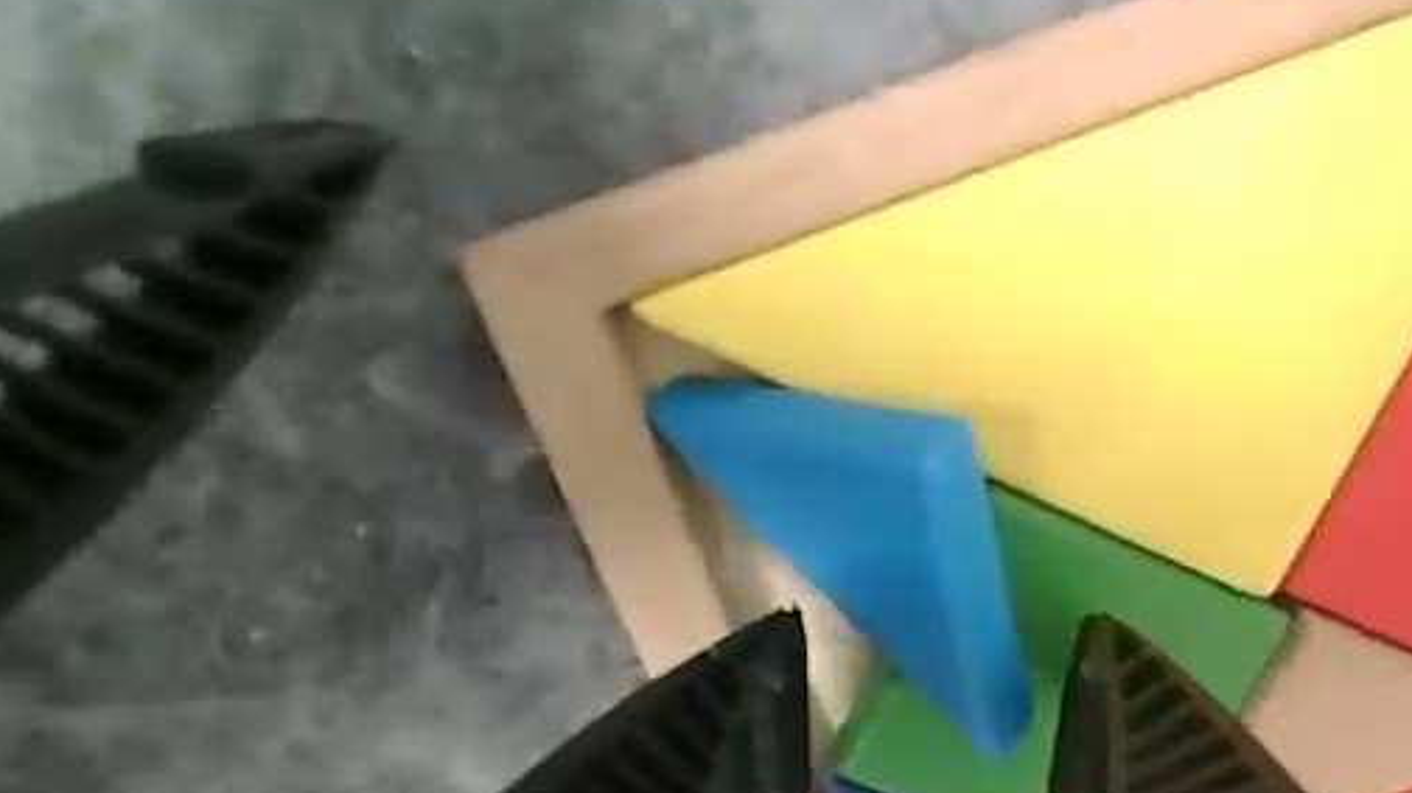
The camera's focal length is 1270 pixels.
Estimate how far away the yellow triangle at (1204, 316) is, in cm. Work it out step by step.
True span ≈ 4.6 cm
Edge pixels: (1132, 118), (1294, 558)
Span in pixels = sqrt((1294 - 1132)^2 + (558 - 118)^2) = 469 px
Depth = focal length * true span / span in pixels = 1270 * 4.6 / 469 = 12.5 cm
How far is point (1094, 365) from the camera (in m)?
0.123
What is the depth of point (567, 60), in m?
0.122
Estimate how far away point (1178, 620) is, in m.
0.129
